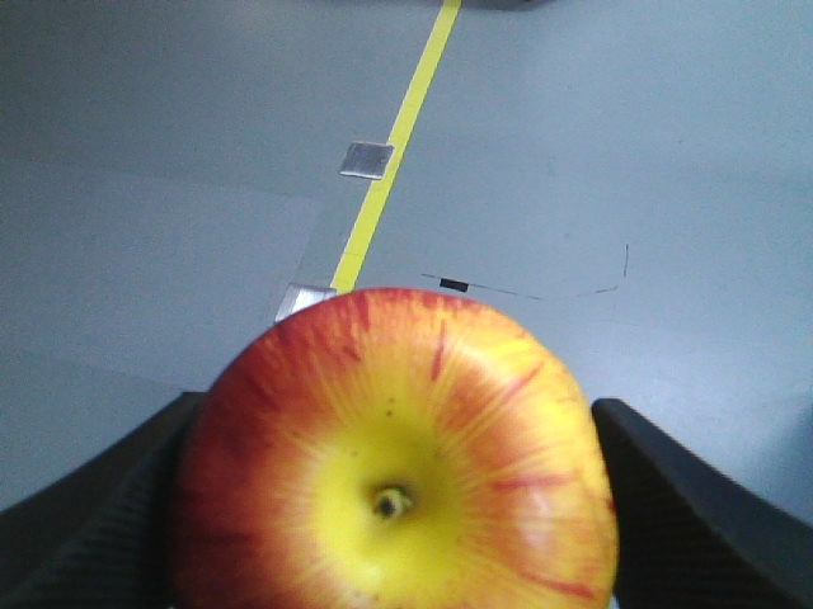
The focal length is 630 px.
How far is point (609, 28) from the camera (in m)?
1.689
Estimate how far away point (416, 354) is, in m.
0.097
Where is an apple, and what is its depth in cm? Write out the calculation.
Position in the image: (394, 453)
Edge pixels: (183, 448), (598, 448)
Span in pixels = 598 - 183 = 415 px
Actual span ~ 6.5 cm
Distance from the camera = focal length * actual span / span in pixels = 630 * 6.5 / 415 = 9.9 cm
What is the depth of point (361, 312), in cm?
10.2
